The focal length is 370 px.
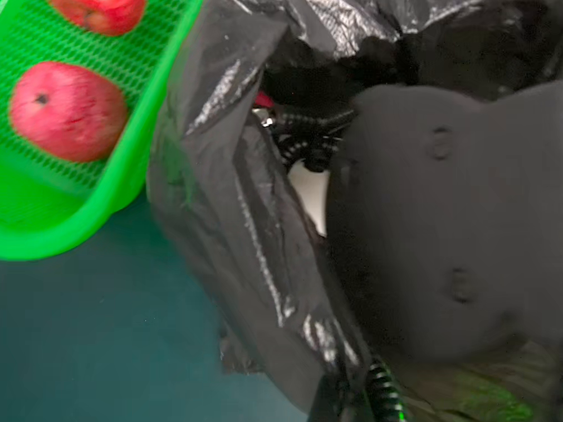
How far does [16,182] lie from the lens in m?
0.357

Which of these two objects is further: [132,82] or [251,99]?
[132,82]

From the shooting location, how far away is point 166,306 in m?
0.346

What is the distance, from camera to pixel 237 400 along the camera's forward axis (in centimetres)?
33.1

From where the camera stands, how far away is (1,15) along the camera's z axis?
0.379 meters

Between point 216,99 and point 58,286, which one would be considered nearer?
point 216,99

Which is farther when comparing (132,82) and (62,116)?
(132,82)

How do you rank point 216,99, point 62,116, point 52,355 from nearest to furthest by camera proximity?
point 216,99 < point 62,116 < point 52,355

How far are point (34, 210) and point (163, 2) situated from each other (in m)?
0.201

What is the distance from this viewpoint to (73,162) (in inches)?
14.40

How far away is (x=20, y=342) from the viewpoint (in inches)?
14.28

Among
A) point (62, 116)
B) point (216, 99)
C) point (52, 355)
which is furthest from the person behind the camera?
point (52, 355)

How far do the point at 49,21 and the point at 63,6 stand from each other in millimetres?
73

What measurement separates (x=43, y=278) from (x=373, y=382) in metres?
0.353

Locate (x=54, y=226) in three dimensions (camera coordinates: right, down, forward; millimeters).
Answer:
(-144, 8, 270)

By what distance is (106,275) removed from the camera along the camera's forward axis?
0.356 metres

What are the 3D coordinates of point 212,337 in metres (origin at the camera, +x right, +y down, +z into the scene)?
(-0.055, 0.100, 0.338)

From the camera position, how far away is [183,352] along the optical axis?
34.1cm

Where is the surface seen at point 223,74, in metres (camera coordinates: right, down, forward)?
(-0.015, -0.036, 0.106)

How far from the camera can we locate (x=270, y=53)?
0.108 m

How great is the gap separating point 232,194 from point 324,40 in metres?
0.053

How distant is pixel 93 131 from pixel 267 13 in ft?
0.809
